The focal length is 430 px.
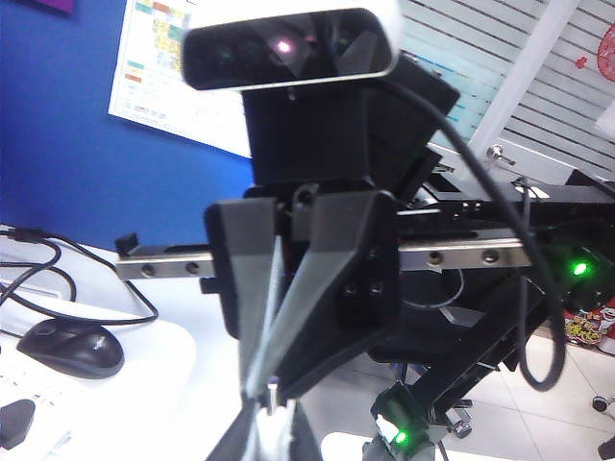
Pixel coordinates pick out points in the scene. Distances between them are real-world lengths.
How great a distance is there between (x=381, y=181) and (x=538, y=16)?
6.321ft

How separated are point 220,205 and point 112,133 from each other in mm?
558

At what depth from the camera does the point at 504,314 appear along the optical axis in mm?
446

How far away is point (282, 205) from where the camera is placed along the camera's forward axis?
0.564ft

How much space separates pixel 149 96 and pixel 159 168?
10.9cm

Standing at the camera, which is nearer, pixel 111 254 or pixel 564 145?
pixel 111 254

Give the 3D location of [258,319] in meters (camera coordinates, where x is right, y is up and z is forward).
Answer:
(-0.016, -0.024, 0.120)

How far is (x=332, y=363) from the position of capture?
13.4 cm

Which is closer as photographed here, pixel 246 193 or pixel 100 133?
pixel 246 193

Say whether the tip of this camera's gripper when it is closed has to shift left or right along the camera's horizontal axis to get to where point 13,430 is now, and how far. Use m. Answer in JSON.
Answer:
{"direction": "left", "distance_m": 0.248}

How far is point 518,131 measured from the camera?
200.8 cm

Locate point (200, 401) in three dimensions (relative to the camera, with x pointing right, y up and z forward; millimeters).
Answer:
(-151, -222, 572)

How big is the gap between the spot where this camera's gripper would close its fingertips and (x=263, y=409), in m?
0.002

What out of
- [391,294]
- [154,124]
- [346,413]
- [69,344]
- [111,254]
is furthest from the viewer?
[346,413]

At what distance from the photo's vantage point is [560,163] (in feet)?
6.88

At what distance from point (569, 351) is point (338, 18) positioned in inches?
113.66

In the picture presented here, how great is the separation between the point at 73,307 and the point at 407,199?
1.579ft

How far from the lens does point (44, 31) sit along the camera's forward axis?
0.57 meters

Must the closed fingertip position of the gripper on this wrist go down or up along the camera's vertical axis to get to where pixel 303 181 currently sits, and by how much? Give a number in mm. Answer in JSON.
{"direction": "up", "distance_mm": 59}

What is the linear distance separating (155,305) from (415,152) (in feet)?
1.84

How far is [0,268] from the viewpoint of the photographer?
644 millimetres

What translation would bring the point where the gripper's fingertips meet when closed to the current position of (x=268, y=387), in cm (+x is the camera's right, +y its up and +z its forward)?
(-0.2, 0.2, 0.5)

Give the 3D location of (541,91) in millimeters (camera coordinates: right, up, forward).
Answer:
(985, 612, 1917)

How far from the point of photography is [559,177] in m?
2.14

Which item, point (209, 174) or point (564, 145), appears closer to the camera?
point (209, 174)

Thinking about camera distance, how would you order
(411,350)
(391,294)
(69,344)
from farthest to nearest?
1. (411,350)
2. (69,344)
3. (391,294)

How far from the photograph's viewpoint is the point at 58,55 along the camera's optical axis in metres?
0.58
